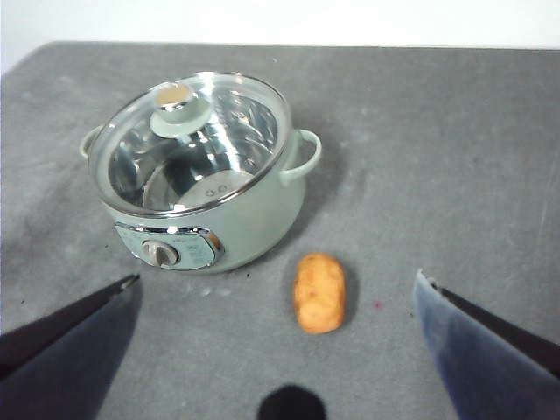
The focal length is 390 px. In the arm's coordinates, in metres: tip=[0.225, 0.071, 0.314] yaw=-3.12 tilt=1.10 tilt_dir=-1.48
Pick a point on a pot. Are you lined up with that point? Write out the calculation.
Pot: pixel (227, 223)
Where the gripper would land if lowered straight down: below the image
Error right in the image ≈ -0.086 m
Error up in the image ≈ 0.187 m
Image right, in the arm's axes = (cos(yaw), sin(yaw)) = (cos(-3.12), sin(-3.12)) = (-1.000, -0.022)
Image up, in the arm's axes = (-sin(yaw), cos(yaw)) = (0.022, -1.000)
Move = error right · image right + error up · image up = -0.086 · (-1.000, -0.022) + 0.187 · (0.022, -1.000) = (0.090, -0.185) m
New position = tip + move = (0.225, 0.071) + (0.090, -0.185) = (0.315, -0.114) m
Distance to move = √(0.090² + (-0.185)²) = 0.206 m
Lined up (within 0.02 m)? 0.206 ≥ 0.02, so no
